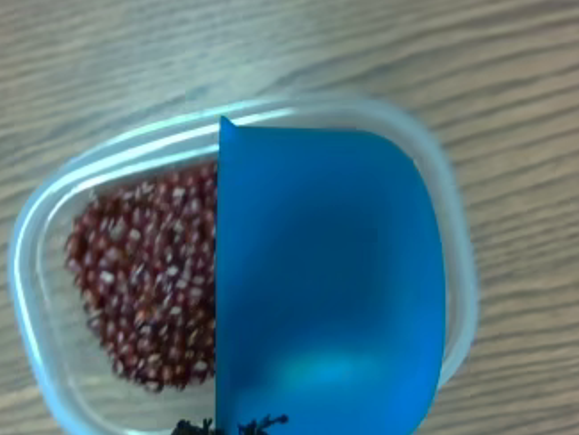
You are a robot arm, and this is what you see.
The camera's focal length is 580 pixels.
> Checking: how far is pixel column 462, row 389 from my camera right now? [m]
0.283 m or so.
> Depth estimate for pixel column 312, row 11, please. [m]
It's 0.265 m away.
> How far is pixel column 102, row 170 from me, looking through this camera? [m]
Looks like 0.193 m.
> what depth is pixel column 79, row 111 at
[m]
About 0.258 m.
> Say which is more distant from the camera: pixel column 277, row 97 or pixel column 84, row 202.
Pixel column 277, row 97 is the more distant one.
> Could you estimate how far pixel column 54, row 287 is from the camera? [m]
Roughly 0.220 m.
